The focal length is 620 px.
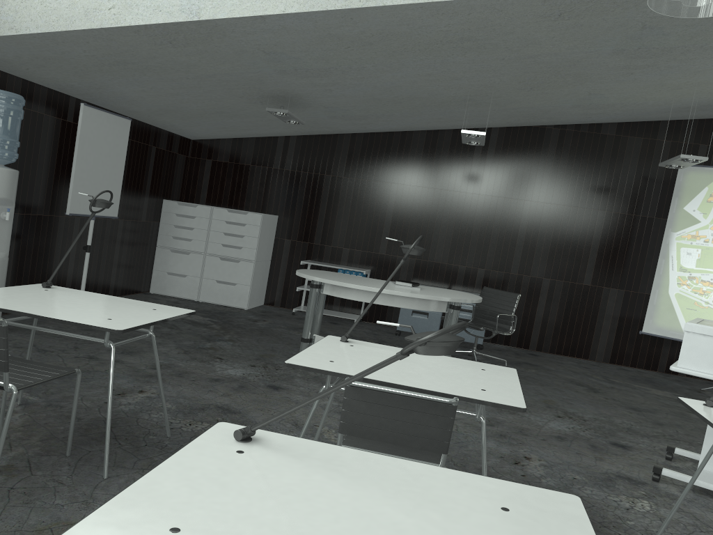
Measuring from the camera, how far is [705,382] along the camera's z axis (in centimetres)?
694

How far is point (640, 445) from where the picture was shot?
419 centimetres

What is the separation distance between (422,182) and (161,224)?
324cm

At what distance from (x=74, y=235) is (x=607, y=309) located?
5873mm

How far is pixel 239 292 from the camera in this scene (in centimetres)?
741

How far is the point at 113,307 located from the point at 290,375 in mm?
1984

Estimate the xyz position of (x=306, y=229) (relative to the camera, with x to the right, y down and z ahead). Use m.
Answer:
(-0.64, -0.48, 7.84)

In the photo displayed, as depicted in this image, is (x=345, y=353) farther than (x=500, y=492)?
Yes

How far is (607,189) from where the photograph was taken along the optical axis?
7.16 m

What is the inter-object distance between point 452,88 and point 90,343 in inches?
146

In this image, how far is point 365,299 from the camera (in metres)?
4.86

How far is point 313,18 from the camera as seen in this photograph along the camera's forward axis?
3782 mm

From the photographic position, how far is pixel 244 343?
18.2 ft

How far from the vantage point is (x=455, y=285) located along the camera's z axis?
753 cm

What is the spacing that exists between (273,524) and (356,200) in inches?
264

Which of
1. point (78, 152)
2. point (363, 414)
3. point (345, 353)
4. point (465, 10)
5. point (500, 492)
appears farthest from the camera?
point (78, 152)

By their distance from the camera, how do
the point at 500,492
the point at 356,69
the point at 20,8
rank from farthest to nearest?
the point at 356,69, the point at 20,8, the point at 500,492

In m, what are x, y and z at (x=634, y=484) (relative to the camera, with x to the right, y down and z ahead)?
(1.55, 1.21, 3.44)

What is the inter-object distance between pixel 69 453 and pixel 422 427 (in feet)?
5.52

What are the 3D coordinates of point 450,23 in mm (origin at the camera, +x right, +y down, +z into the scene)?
(589, -1534, 3882)

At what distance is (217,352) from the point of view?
5092 mm

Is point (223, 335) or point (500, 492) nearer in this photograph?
point (500, 492)

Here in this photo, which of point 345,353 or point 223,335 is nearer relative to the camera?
point 345,353
